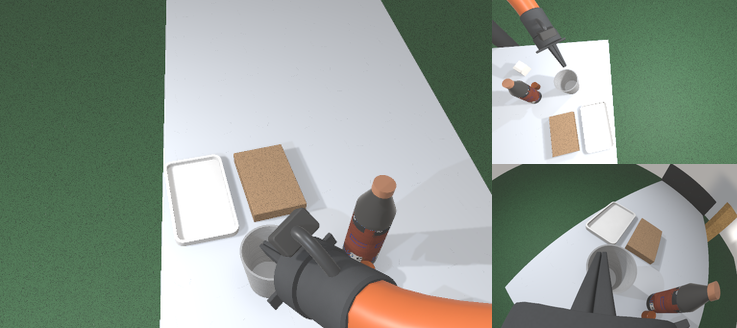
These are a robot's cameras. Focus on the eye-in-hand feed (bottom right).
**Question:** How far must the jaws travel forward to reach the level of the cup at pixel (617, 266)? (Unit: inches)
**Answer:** 3.7

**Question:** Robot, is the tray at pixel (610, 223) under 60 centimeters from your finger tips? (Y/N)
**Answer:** Y

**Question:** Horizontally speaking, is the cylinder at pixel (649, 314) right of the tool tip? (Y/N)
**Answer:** Y

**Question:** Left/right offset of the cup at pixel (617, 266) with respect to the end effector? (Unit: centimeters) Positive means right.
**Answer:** 2.4

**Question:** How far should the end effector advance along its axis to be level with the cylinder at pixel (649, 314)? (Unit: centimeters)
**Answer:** 0.9

